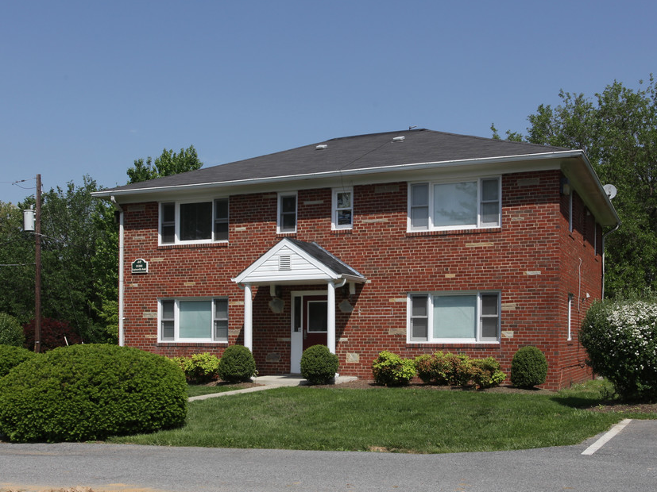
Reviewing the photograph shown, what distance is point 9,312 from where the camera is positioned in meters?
52.5

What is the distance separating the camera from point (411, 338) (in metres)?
18.6

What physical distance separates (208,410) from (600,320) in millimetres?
7070

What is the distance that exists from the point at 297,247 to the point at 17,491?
1162 centimetres

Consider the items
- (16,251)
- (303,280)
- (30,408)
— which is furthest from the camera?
(16,251)

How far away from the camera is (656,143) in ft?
101

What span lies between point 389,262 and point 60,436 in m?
9.53

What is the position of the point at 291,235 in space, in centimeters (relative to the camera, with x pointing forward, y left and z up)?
(2024, 96, 28)

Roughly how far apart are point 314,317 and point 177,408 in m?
8.27

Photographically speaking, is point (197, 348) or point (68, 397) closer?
point (68, 397)

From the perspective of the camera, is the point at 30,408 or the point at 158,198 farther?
the point at 158,198

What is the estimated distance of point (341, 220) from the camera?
19777mm

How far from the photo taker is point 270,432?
11522mm

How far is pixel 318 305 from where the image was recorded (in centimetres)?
1992

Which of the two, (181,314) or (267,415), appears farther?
(181,314)

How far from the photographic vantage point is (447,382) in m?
17.3

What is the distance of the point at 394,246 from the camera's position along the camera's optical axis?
1891 cm

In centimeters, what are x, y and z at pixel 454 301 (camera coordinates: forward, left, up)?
(1829, -301, -133)

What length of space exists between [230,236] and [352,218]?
139 inches

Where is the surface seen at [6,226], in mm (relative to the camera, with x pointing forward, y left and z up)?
(57955, 23380, 1407)

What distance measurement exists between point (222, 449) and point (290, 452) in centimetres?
98

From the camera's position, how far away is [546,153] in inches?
663

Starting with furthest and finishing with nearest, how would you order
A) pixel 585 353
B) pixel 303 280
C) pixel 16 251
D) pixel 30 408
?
pixel 16 251
pixel 585 353
pixel 303 280
pixel 30 408
